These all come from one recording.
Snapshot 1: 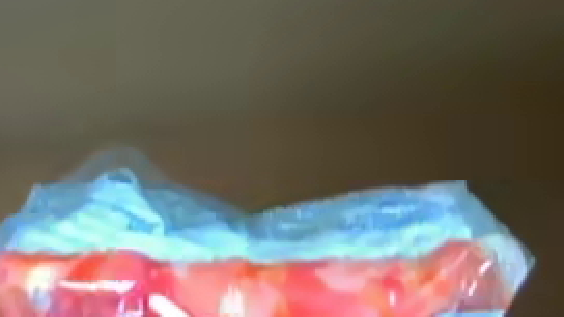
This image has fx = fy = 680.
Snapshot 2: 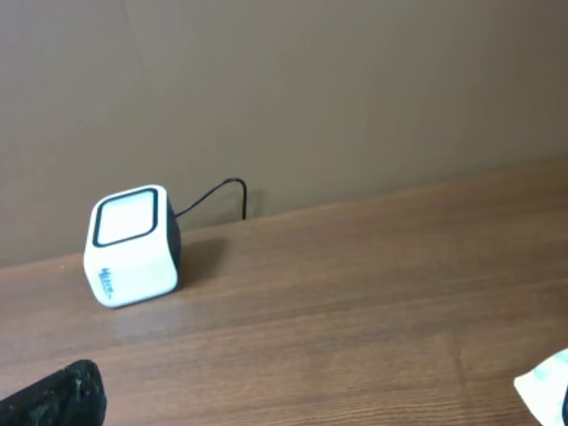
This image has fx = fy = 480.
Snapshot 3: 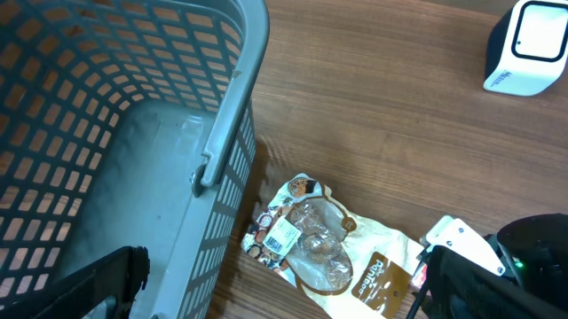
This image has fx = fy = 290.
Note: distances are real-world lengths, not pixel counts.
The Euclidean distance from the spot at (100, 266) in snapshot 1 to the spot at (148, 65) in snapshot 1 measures 416 millimetres.
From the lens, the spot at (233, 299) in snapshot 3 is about 422 millimetres away.
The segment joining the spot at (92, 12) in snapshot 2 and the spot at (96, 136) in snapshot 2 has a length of 152 millimetres.
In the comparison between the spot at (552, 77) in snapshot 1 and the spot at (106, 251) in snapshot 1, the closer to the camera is the spot at (106, 251) in snapshot 1.
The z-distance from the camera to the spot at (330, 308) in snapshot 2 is 428 millimetres.
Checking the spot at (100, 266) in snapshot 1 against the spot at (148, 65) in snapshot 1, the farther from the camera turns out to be the spot at (148, 65) in snapshot 1.
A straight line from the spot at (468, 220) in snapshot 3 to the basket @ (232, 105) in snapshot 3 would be 416 millimetres long.
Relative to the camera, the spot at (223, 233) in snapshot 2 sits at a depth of 633 millimetres.
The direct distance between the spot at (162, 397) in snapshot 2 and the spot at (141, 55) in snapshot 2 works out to 407 millimetres.
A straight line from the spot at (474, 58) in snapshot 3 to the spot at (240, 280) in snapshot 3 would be 547 millimetres long.
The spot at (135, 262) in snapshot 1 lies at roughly 72 millimetres from the camera.
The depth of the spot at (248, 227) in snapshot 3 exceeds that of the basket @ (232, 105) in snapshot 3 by 256 millimetres.
